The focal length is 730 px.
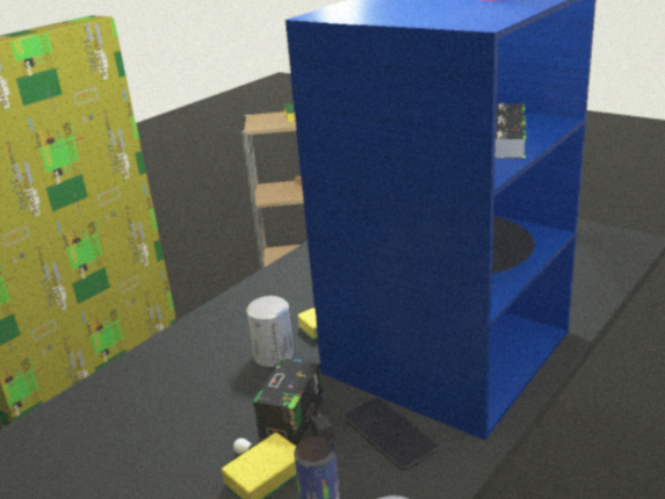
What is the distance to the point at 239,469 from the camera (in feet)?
3.436

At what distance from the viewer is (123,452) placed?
114.7cm

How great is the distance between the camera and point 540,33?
1.131 metres

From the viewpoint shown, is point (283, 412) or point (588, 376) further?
point (588, 376)

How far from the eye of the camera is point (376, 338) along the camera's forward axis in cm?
116.1

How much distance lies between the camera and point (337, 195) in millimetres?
1084

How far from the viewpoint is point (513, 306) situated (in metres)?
1.381

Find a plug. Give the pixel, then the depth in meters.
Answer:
(322, 427), 1.123 meters

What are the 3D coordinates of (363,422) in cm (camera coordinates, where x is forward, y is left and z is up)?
(115.2, -5.0, -27.4)

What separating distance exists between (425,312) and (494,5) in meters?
0.443

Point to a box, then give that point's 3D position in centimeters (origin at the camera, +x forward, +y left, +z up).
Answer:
[289, 399], at (111.4, 6.6, -23.0)

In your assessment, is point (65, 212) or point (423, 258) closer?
point (423, 258)

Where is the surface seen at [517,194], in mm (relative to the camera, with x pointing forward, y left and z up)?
(1276, -324, 97)

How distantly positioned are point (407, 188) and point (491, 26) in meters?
0.243

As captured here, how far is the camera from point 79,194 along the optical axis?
7.696ft

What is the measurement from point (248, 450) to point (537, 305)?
602 millimetres

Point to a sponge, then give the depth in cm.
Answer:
[261,470], 104.2 cm

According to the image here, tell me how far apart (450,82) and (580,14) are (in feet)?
1.089

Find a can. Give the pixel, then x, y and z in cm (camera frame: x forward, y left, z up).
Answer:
[318,486], at (92.3, 1.8, -30.0)

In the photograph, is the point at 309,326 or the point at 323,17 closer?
the point at 323,17

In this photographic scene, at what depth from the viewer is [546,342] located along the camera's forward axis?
130.2 centimetres
